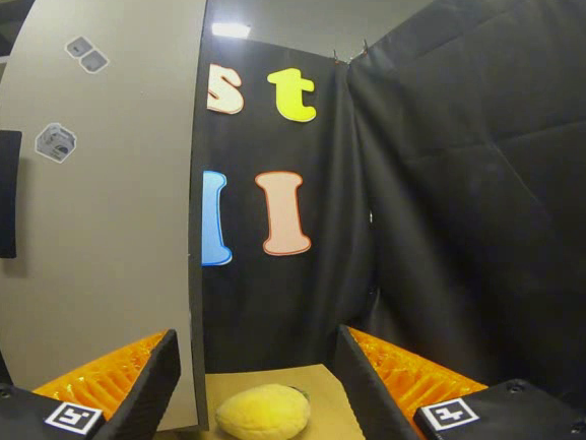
Q: Estimate depth: pixel [360, 189]. Reply in plain English.
A: From the look of it, pixel [360, 189] is 112.8 centimetres from the camera.
Q: Say which is more distant from the camera: pixel [373, 133] or pixel [390, 411]. Reply in plain English.
A: In terms of distance to the camera, between pixel [373, 133] and pixel [390, 411] the larger belongs to pixel [373, 133].
Q: Is pixel [154, 329] nearer to the point the photo was taken from than pixel [323, 289]? Reply YES or NO.
A: YES.
Q: Of pixel [26, 237] and pixel [286, 107], which sits deeper in the scene? Reply in plain English.
A: Between pixel [286, 107] and pixel [26, 237], the one that lies farther from the camera is pixel [286, 107].
Q: What distance is there between pixel [286, 107] and pixel [26, 237]? Reply in plain English.
A: Pixel [26, 237] lies at a distance from pixel [286, 107] of about 97.0 centimetres.
